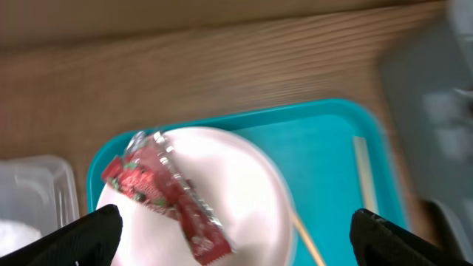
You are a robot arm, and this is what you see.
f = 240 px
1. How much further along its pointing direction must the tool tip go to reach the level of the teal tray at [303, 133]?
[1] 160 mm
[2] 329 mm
1
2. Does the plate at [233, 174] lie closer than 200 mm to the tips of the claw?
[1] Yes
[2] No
1
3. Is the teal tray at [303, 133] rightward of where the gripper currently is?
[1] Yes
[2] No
1
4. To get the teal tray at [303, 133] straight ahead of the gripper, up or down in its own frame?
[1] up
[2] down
2
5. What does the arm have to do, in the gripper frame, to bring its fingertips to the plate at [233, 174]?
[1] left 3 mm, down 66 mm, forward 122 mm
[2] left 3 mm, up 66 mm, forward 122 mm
1
